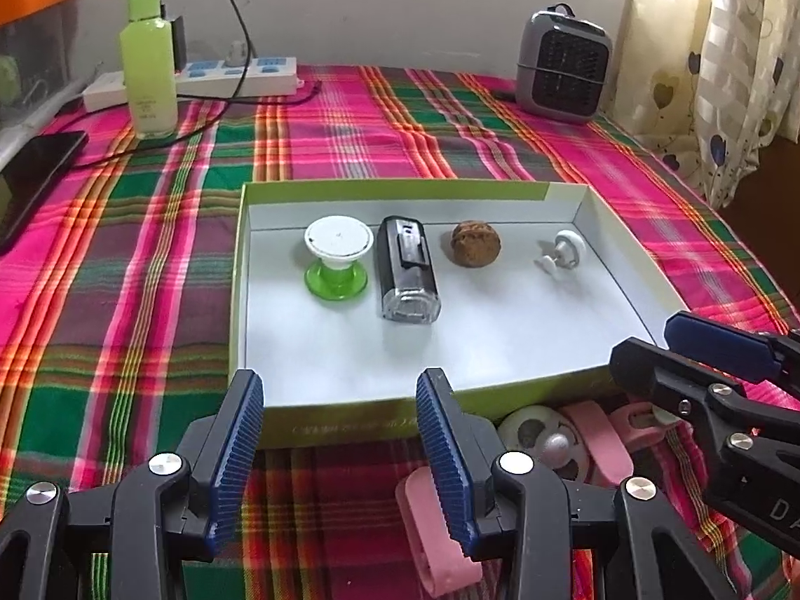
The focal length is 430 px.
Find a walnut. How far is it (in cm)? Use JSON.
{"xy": [477, 244], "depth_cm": 23.9}
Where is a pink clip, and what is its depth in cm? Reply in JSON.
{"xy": [445, 570], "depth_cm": 11.5}
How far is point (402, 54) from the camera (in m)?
0.618
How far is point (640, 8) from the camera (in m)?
0.529
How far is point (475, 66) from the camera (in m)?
0.639
